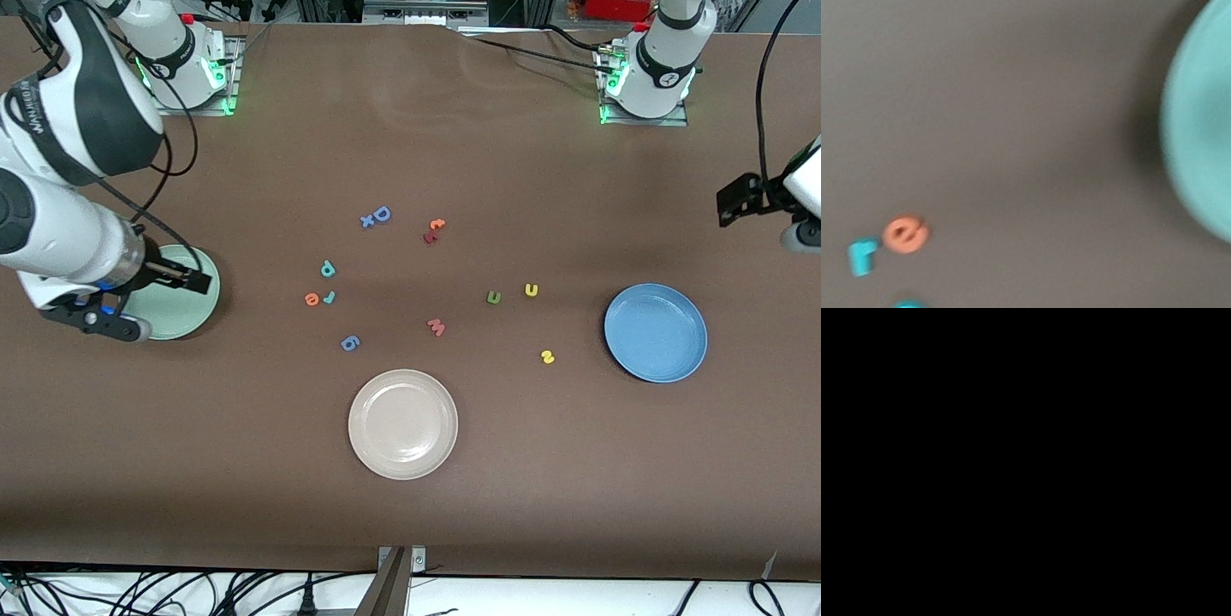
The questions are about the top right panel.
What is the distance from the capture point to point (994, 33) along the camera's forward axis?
0.365 meters

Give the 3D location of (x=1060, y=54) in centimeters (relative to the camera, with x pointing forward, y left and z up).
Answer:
(37.2, -2.1, 6.0)

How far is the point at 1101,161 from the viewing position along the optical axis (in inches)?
15.52

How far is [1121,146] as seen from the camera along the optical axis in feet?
1.286

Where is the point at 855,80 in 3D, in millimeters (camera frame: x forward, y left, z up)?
(367, 105, 45)

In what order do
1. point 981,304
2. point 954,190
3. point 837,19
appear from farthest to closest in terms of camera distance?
point 981,304 > point 954,190 > point 837,19

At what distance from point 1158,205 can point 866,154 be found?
198 millimetres

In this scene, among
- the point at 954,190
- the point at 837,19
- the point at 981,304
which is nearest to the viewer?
the point at 837,19

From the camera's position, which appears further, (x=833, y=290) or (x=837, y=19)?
(x=833, y=290)

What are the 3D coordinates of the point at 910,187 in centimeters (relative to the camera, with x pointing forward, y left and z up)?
(39.0, 7.7, -2.3)

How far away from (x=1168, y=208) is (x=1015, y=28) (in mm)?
159

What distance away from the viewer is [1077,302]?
425mm

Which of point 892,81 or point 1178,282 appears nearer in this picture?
point 892,81

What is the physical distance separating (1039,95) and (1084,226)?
96 millimetres

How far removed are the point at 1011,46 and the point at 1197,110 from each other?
0.125 meters

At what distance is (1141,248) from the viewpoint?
16.35 inches

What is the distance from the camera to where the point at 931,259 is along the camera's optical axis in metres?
0.406

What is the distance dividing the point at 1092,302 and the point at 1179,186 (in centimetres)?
11.1

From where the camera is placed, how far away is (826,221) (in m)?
0.392

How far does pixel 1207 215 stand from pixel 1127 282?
78 mm

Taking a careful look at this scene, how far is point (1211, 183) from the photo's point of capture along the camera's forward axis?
0.396m

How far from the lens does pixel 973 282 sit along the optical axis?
41.4cm
